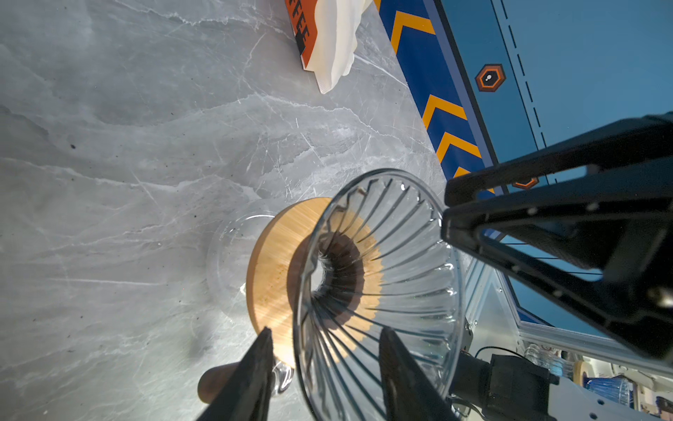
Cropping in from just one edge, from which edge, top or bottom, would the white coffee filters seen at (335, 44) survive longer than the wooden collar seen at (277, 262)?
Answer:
bottom
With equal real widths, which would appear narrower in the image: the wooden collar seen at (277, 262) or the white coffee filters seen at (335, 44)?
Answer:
the white coffee filters
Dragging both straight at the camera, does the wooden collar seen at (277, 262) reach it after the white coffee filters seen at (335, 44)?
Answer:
no
